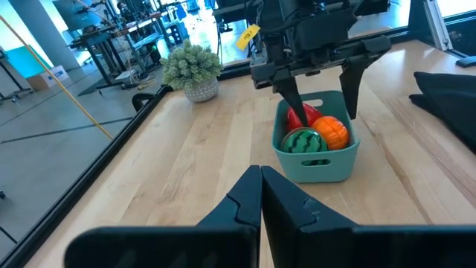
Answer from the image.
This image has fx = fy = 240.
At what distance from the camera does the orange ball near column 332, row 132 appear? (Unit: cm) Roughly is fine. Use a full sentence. The distance from the camera to the orange ball near column 332, row 132 is 32 cm.
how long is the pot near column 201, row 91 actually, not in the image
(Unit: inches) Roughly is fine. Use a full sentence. End to end, the pot near column 201, row 91 spans about 3 in.
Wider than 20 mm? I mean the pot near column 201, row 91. Yes
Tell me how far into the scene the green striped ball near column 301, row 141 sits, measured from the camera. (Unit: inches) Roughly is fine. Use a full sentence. From the viewpoint of this photo, the green striped ball near column 301, row 141 is 12 in away.
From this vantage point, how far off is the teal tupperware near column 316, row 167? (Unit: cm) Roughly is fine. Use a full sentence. The teal tupperware near column 316, row 167 lies at roughly 29 cm from the camera.
